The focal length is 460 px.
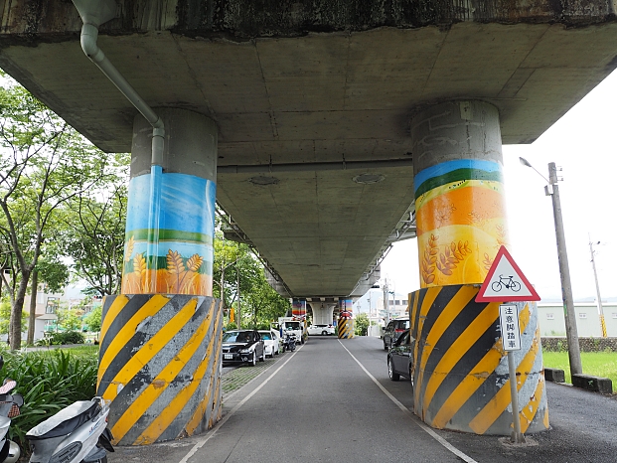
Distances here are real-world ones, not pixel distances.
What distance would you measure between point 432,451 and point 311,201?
10.4 meters

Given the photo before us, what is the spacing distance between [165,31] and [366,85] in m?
3.21

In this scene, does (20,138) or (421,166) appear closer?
(421,166)

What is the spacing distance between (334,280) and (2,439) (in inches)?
1425

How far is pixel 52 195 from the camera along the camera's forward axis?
57.5ft

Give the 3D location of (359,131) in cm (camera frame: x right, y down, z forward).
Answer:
(104, -205, 947)

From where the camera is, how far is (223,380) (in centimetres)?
1427

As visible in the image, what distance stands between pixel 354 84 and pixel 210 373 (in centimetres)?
523

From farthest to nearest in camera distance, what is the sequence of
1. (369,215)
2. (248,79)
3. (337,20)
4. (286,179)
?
(369,215) > (286,179) > (248,79) > (337,20)

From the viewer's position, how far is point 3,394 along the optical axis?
4.29 metres

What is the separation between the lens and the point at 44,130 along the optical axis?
14.4 metres

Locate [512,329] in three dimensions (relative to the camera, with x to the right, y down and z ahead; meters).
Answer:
(2.79, 1.34, 6.35)

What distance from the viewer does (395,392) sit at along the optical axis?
36.7ft

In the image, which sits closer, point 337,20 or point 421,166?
point 337,20

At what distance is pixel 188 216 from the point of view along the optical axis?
309 inches

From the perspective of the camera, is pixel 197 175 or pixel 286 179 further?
pixel 286 179

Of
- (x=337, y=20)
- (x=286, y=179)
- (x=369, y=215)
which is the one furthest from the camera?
(x=369, y=215)

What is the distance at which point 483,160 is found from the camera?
794cm

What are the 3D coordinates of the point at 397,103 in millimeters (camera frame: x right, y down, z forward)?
(1594, -2280, 8234)

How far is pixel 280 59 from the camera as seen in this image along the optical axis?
6740 millimetres

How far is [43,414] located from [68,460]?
2.55 m

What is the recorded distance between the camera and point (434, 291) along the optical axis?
24.6 ft

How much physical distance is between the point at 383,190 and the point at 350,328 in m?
43.8
